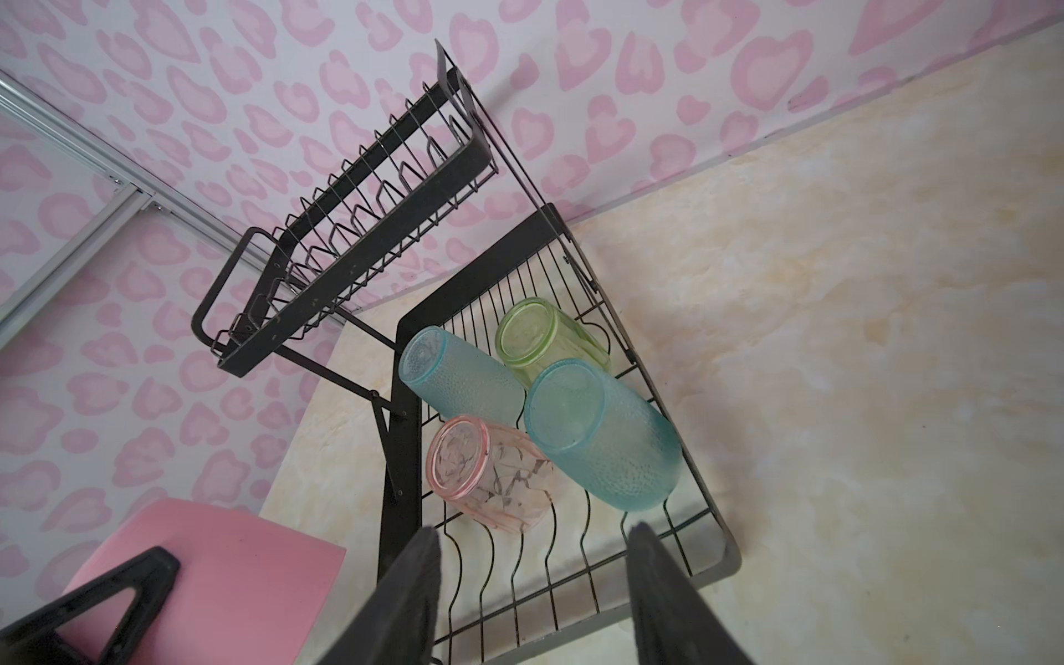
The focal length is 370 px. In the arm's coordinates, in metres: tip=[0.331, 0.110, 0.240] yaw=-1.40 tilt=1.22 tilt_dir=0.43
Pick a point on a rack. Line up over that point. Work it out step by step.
Rack: pixel (533, 589)
Going straight down, the gripper lands at: (728, 615)
Gap right in the image ≈ -0.138 m
Gap up in the image ≈ 0.018 m
Image right, in the arm's axes = (cos(yaw), sin(yaw)) = (cos(-1.40), sin(-1.40)) = (0.170, -0.985)
Image up, in the arm's axes = (-sin(yaw), cos(yaw)) = (0.985, 0.170)
Move = gap right × image right + gap up × image up = -0.138 × (0.170, -0.985) + 0.018 × (0.985, 0.170) = (-0.006, 0.139) m
Goal = tip + move = (0.331, 0.110) + (-0.006, 0.139) = (0.325, 0.249) m
Length of the move = √((-0.006)² + 0.139²) = 0.139 m
Lined up to begin with (within 0.02 m)? 0.139 ≥ 0.02, so no
